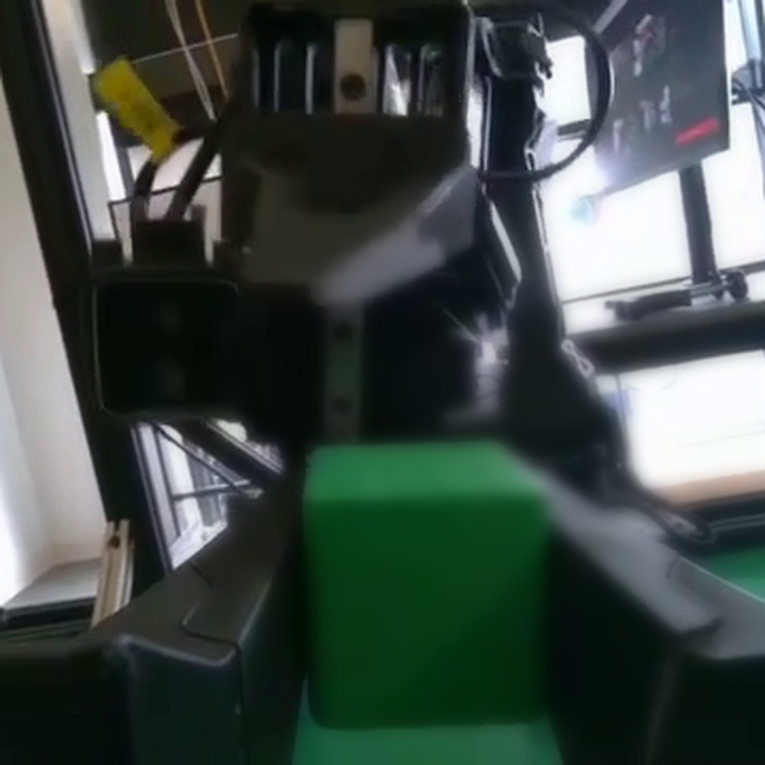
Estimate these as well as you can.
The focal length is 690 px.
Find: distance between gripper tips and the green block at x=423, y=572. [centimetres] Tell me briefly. Around 2.3 cm to the green block at x=423, y=572.
